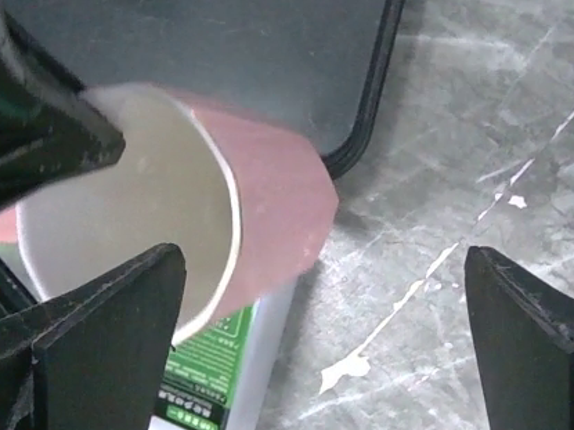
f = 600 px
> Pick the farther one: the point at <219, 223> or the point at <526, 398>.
The point at <219, 223>, I'd say.
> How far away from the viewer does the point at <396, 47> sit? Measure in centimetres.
31.4 cm from the camera.
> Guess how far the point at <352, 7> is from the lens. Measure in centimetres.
Depth: 32.0 cm.
